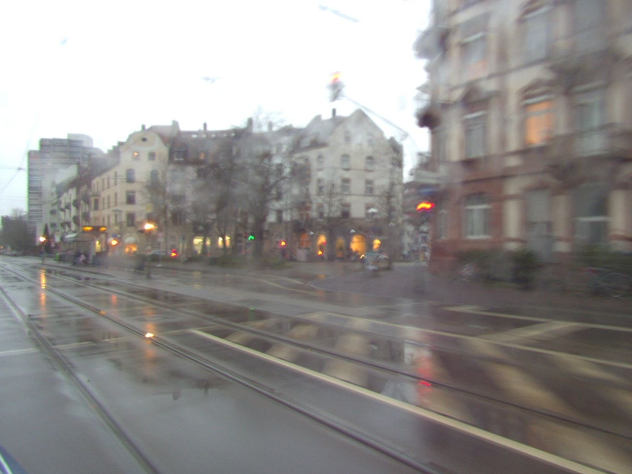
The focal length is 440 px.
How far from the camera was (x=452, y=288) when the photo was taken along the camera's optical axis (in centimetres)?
1495

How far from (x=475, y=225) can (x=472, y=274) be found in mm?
3647

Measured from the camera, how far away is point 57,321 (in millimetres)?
9437

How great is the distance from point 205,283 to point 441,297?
33.9 feet

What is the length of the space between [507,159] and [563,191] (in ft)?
9.44

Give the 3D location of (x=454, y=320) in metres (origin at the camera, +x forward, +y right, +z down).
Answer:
(20.70, 6.73, 3.93)

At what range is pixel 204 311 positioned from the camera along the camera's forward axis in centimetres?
1041

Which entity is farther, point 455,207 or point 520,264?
point 455,207

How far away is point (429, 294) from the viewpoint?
1377 cm

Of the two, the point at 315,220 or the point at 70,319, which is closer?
the point at 70,319

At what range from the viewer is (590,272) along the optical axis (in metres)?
12.0

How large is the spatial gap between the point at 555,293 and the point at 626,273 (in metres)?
1.91

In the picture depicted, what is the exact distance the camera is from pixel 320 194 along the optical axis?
6127 cm

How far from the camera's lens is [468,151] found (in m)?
20.6

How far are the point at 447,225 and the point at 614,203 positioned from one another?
24.3 ft

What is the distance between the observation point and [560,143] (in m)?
16.1

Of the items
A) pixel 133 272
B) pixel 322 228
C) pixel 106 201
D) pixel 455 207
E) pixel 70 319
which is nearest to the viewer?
pixel 70 319

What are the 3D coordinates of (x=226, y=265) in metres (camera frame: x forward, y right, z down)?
(36.68, -7.30, 2.25)

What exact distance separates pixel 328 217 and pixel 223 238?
17136mm

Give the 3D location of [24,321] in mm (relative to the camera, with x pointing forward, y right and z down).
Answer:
(9470, -5977, 1703)

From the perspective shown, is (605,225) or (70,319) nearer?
(70,319)

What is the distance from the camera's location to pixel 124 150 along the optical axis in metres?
72.5

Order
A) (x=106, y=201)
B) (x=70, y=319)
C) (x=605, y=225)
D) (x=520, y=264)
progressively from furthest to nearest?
(x=106, y=201), (x=605, y=225), (x=520, y=264), (x=70, y=319)
